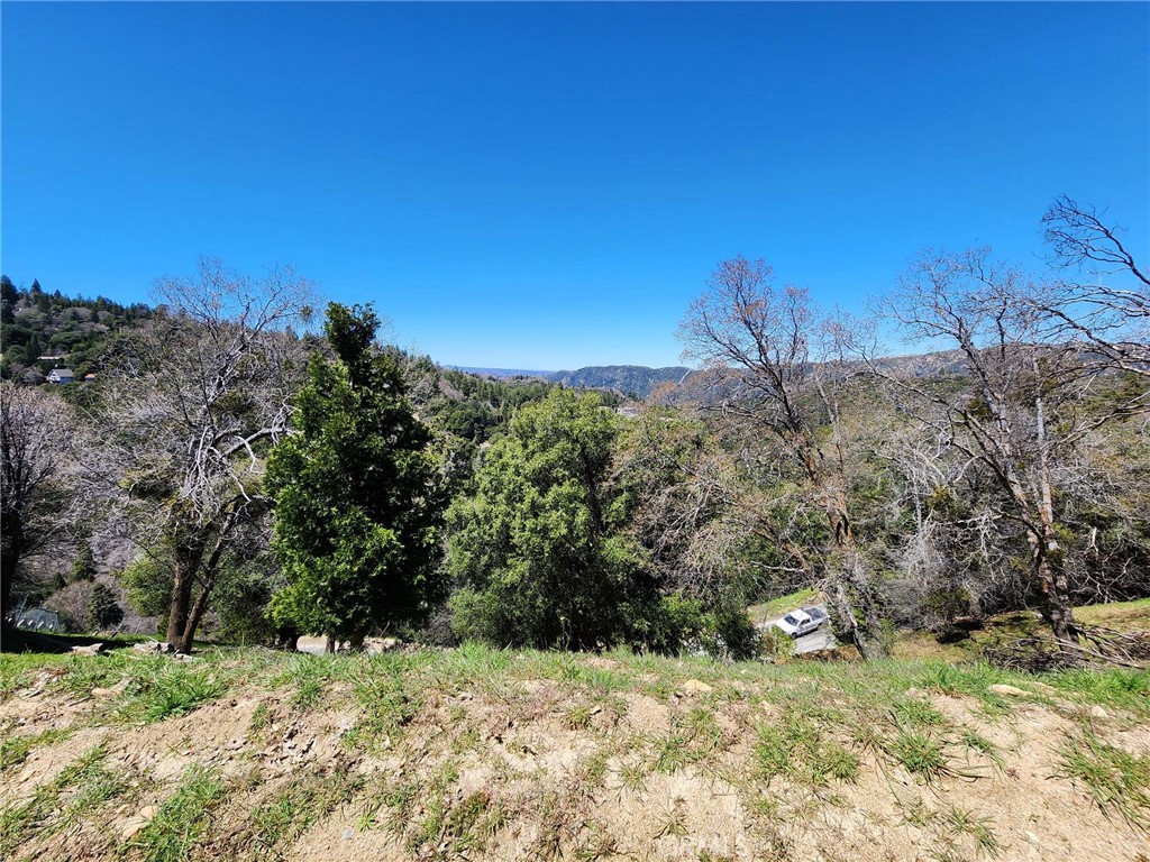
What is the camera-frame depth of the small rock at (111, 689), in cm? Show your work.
Opposite edges: (91, 695), (130, 681)
Actual size parallel to the image plane ≈ 37.3 cm
Size in pixels = √((130 - 91)² + (695 - 681)²) = 41 px
Focal length ≈ 430 px
Distance = focal length · actual size / size in pixels = 430 · 37.3 / 41 = 391.2 cm
